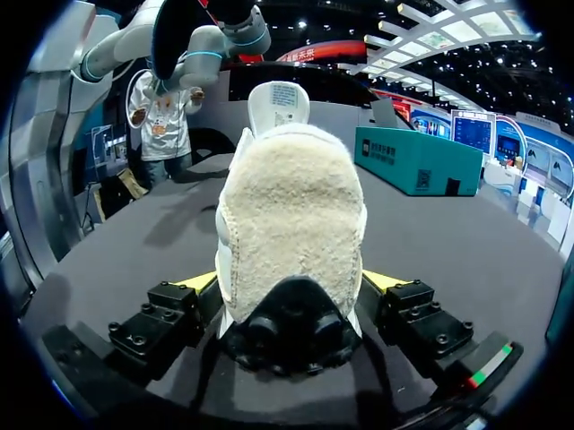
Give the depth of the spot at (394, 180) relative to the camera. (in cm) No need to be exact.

41

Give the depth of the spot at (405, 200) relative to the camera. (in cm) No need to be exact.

33

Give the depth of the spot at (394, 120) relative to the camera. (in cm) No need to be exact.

66

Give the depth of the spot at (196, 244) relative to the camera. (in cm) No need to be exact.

20

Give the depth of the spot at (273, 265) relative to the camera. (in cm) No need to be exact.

6

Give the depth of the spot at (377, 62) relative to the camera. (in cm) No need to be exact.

363

